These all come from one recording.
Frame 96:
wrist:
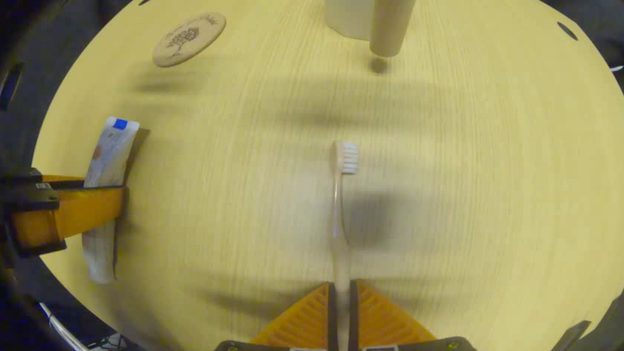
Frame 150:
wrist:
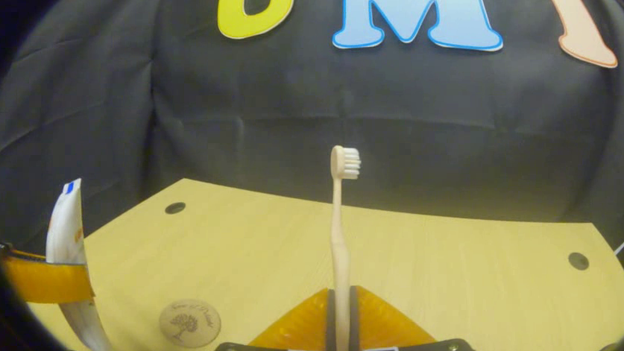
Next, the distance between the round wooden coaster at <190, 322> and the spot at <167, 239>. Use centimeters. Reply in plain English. Somewhere around 23.0 cm.
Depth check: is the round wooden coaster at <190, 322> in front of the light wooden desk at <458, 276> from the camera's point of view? yes
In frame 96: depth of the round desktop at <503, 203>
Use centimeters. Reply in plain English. About 13.4 cm.
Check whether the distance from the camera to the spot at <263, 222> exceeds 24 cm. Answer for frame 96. no
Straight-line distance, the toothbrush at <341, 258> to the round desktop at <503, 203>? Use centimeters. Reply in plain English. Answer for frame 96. Roughly 12.7 cm.
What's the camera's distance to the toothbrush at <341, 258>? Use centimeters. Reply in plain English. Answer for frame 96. Maybe 14.1 cm.
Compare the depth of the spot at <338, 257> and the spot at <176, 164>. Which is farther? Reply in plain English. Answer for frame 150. The spot at <176, 164> is the farther one.
